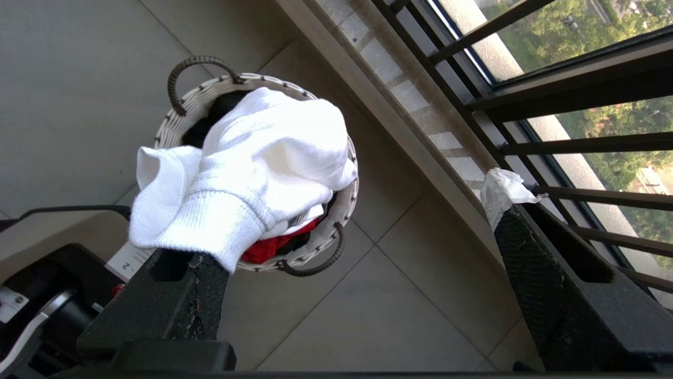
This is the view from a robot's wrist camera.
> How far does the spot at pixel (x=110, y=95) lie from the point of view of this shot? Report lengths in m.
1.047m
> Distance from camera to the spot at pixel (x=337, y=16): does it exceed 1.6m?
no
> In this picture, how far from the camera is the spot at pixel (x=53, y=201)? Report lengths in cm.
100.9cm
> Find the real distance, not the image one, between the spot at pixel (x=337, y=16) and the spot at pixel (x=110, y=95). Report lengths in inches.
29.4in
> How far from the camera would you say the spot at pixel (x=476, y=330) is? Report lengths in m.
1.295m
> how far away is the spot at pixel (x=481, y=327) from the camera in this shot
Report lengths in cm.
129.8cm
